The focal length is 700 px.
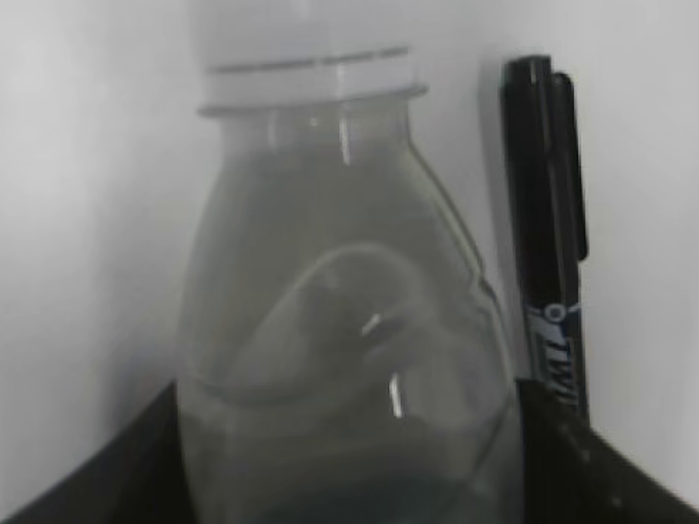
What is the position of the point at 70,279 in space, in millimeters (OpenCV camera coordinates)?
(-51, 3, 127)

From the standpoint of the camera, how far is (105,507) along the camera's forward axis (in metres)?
0.08

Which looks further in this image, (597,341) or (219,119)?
(597,341)

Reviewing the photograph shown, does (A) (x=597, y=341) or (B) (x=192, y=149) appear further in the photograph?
(A) (x=597, y=341)

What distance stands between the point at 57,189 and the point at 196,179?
24 millimetres

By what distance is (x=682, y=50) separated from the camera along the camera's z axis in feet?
0.44

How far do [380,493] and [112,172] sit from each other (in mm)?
71

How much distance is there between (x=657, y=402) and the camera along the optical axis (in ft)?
0.52

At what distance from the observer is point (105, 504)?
0.262 feet

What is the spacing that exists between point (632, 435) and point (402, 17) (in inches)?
4.17

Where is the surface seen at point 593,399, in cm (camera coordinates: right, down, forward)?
(5.3, 3.0, 15.6)

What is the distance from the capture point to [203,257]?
130 millimetres

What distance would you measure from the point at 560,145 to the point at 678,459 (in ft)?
0.28

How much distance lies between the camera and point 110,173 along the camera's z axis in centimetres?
12.3

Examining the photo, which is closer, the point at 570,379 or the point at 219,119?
the point at 219,119

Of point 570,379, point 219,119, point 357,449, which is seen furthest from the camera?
point 570,379

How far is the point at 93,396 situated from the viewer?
0.14 meters

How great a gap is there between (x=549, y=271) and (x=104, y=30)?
0.09 m

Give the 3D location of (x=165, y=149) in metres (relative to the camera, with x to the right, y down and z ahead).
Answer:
(-0.033, -0.020, 0.123)

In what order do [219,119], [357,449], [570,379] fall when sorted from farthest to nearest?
[570,379], [219,119], [357,449]

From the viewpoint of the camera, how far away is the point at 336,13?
0.12 m

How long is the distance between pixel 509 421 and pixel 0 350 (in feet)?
0.30

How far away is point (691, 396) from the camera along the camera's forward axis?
161 millimetres
